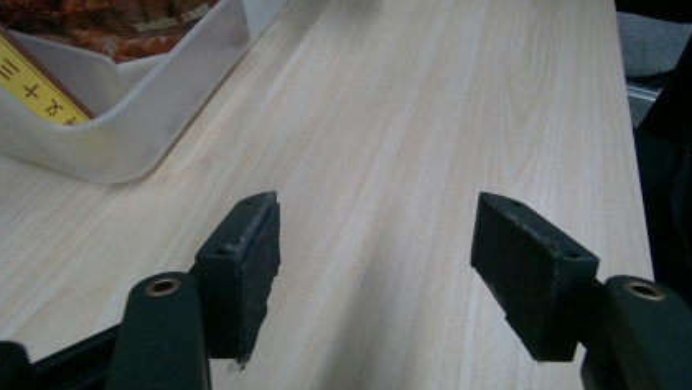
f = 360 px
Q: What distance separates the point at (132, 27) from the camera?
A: 8 inches
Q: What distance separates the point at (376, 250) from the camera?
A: 7 inches
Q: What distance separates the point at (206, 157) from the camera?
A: 8 inches
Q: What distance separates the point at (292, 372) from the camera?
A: 6 inches
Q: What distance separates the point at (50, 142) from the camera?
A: 6 inches
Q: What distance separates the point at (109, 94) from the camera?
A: 6 inches
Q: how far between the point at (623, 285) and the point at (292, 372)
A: 5 inches
